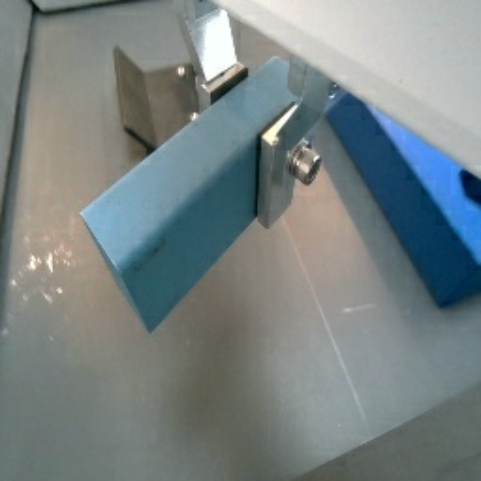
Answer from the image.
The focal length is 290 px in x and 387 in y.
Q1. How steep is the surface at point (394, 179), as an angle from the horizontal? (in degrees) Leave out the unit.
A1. 90

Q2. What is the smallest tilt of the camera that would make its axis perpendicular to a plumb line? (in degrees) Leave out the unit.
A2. 54

